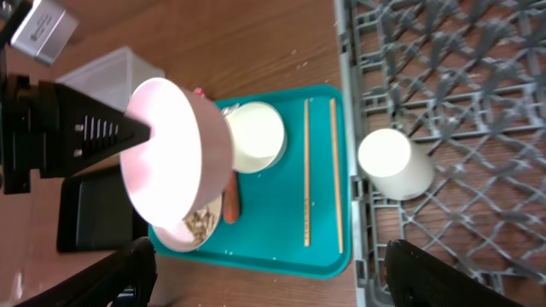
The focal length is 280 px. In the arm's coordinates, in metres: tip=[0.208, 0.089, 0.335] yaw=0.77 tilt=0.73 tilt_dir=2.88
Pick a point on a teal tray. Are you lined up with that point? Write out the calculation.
Teal tray: pixel (258, 243)
Where the gripper would land, going straight down: (363, 219)
Offset right in the image ≈ -0.185 m
Offset up in the image ≈ -0.050 m
Image right, in the arm's axes = (cos(yaw), sin(yaw)) = (cos(0.77), sin(0.77)) = (0.718, 0.696)
Image up, in the arm's axes = (-sin(yaw), cos(yaw)) = (-0.696, 0.718)
Move = offset right · image right + offset up · image up = -0.185 · (0.718, 0.696) + (-0.050) · (-0.696, 0.718) = (-0.098, -0.165) m
New position = tip + move = (0.208, 0.089) + (-0.098, -0.165) = (0.110, -0.076) m
Length of the move = √((-0.098)² + (-0.165)²) = 0.192 m
Lined up (within 0.02 m)? 0.192 ≥ 0.02, so no
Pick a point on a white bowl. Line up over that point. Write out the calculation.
White bowl: pixel (254, 119)
Where the gripper would land, going straight down: (363, 219)
Offset right in the image ≈ -0.173 m
Offset up in the image ≈ 0.156 m
Image right, in the arm's axes = (cos(yaw), sin(yaw)) = (cos(0.77), sin(0.77)) = (0.718, 0.696)
Image up, in the arm's axes = (-sin(yaw), cos(yaw)) = (-0.696, 0.718)
Move = offset right · image right + offset up · image up = -0.173 · (0.718, 0.696) + 0.156 · (-0.696, 0.718) = (-0.233, -0.008) m
New position = tip + move = (0.208, 0.089) + (-0.233, -0.008) = (-0.025, 0.081) m
Length of the move = √((-0.233)² + (-0.008)²) = 0.233 m
Lined up before moving (within 0.02 m)? 0.233 ≥ 0.02, so no
